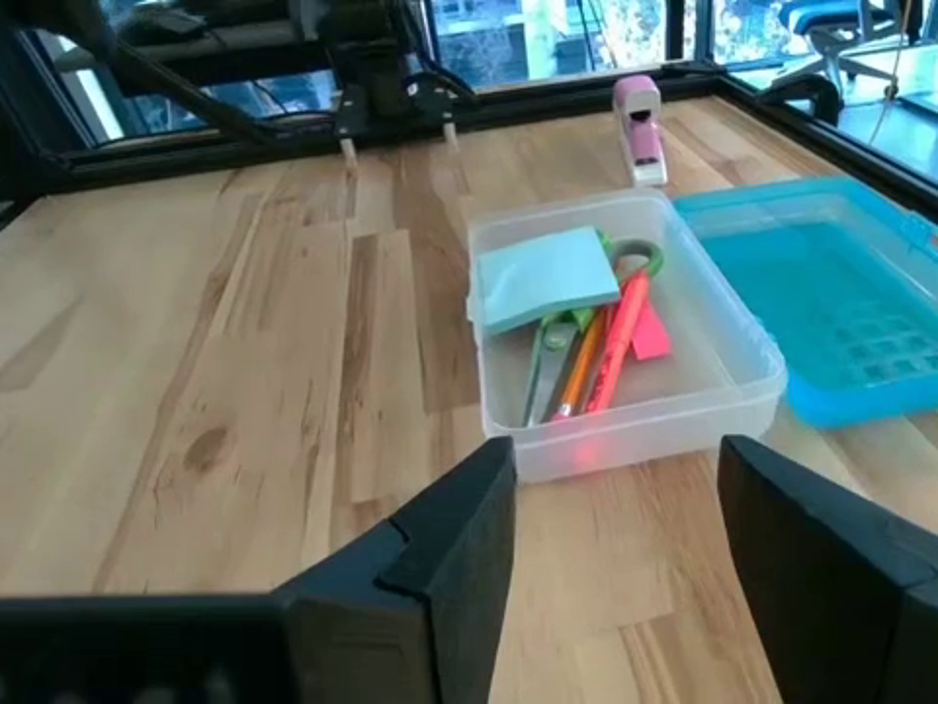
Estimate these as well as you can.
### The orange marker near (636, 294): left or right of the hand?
Right.

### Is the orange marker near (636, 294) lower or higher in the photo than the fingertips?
Higher.

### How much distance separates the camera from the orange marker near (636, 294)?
36.2 centimetres.

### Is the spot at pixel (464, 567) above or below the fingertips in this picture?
Below.

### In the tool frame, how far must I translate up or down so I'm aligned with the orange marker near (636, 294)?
3.9 centimetres down.

